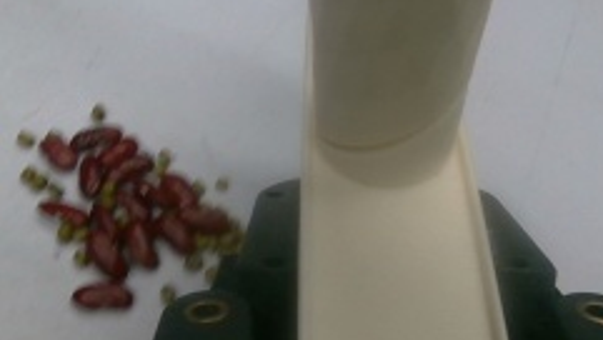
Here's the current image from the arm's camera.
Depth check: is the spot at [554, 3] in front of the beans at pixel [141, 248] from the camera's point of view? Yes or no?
No.
